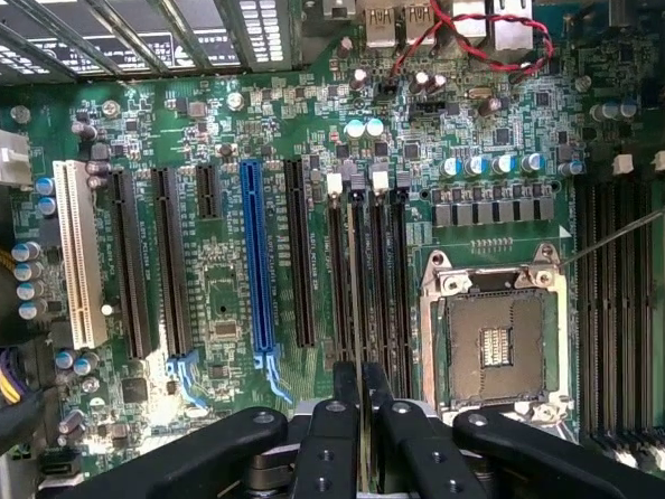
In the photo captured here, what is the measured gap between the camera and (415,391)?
0.223 metres

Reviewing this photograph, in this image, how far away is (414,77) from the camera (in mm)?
207

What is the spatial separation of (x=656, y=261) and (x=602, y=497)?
19.9cm

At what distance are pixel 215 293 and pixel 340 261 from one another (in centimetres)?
6.4

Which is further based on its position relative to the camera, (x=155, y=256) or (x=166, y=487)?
(x=155, y=256)

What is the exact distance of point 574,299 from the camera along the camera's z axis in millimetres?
229

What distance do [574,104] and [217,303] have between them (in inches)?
8.02

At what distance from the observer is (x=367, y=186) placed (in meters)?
0.216

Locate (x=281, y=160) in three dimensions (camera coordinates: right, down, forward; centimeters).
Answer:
(-2.5, -4.3, 21.3)

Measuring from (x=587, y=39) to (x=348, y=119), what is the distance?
0.120 metres

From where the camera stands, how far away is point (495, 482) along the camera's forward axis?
0.320ft

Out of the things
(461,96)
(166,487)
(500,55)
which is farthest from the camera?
(461,96)

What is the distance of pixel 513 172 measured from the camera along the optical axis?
0.221 meters

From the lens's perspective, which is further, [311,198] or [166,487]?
[311,198]

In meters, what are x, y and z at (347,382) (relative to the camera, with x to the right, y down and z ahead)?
(0.005, 0.041, 0.134)

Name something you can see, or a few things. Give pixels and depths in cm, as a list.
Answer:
- bare CPU socket (493,345): 22.5 cm

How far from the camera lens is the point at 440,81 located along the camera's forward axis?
203mm

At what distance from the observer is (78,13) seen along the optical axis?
19.6cm
